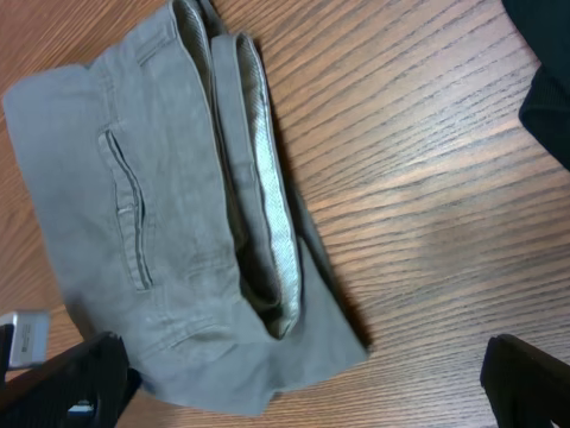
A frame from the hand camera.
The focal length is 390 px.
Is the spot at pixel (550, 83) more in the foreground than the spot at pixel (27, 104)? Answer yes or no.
Yes.
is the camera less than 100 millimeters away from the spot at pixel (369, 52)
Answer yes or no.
No.
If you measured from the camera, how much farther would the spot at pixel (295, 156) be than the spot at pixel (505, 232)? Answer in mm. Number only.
57
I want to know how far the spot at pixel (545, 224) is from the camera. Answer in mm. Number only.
196
